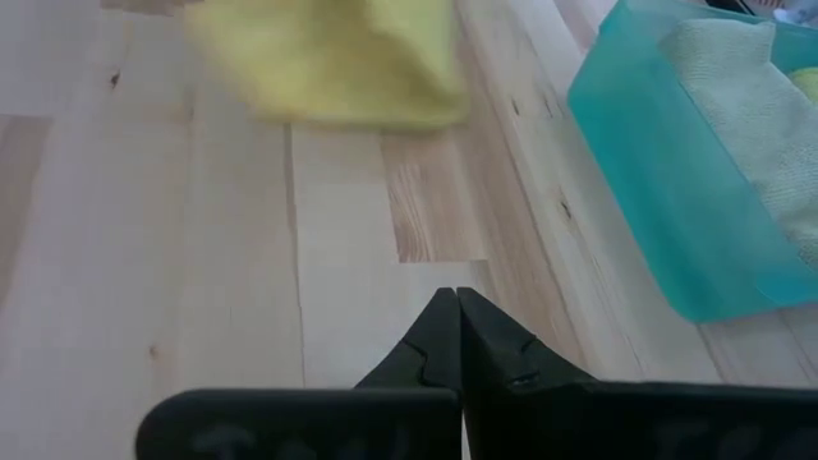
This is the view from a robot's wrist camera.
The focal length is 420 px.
<question>In the photo, is the pale green towel seen at (757,109) right or left of the yellow towel seen at (334,61)?
a: right b: left</question>
<answer>a</answer>
<question>Gripper should avoid the pale green towel seen at (757,109). Up or down in the image?
a: up b: down</question>
<answer>b</answer>
